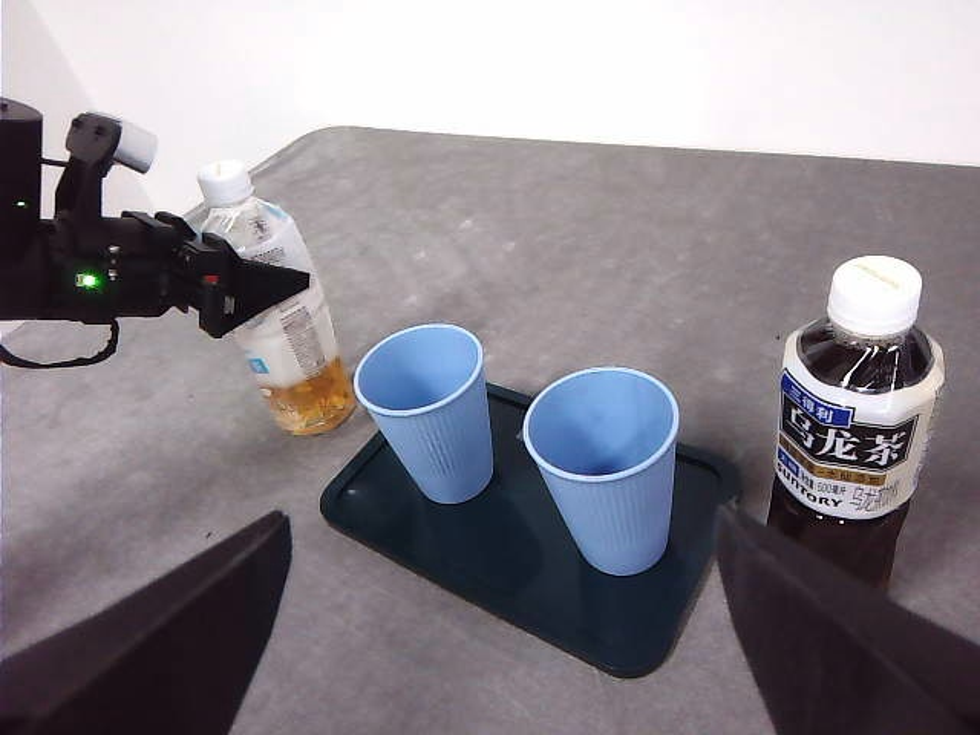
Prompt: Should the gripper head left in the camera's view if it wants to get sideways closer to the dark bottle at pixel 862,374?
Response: No

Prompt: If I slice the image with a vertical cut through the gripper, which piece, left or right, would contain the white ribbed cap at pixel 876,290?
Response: Right

